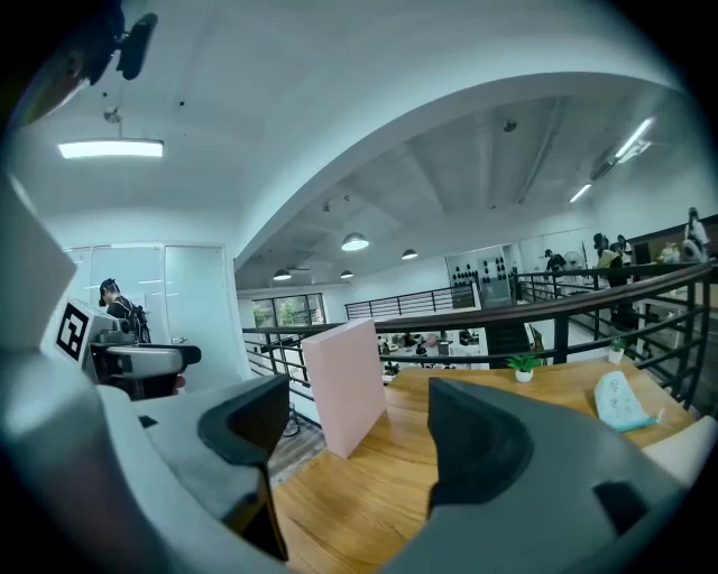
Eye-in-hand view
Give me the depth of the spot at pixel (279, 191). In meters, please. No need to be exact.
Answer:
~1.47m
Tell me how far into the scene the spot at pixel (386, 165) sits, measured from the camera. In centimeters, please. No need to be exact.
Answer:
~281cm
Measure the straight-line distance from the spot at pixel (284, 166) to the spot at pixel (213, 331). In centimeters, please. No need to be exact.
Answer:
~237cm
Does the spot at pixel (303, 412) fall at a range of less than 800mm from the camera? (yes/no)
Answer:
no
